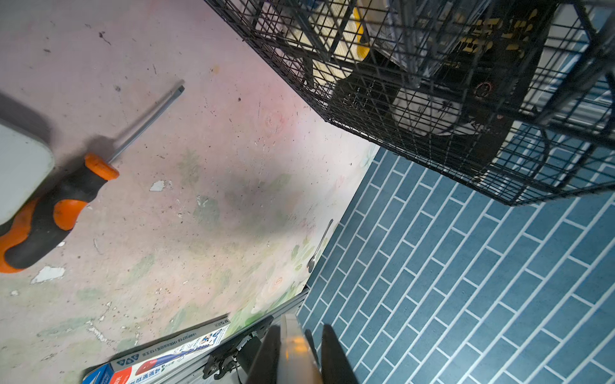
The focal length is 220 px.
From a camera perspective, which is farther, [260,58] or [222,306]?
[222,306]

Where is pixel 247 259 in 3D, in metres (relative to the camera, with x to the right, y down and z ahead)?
(-0.087, 0.079, 0.364)

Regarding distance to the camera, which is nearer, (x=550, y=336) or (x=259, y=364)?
(x=259, y=364)

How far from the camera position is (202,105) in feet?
0.613

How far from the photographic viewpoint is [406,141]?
10.11 inches

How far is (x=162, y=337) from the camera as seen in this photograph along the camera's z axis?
0.965 feet

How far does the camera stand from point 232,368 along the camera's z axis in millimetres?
482

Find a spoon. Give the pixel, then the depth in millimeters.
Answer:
[319,245], 622 millimeters

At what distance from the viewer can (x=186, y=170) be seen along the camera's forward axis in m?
0.204

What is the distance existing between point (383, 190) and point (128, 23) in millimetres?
650

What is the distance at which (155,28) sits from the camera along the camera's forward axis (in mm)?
140

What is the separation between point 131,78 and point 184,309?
268mm

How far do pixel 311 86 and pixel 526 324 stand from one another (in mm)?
681

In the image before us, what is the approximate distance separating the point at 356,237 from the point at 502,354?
0.427 meters

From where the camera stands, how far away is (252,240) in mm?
348

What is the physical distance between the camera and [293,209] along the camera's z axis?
0.401 meters

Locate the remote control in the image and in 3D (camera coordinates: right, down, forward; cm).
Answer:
(292,352), at (-0.2, 4.6, 7.5)

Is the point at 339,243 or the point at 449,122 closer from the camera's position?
the point at 449,122

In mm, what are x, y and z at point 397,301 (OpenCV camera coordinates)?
(290, 254, 634)
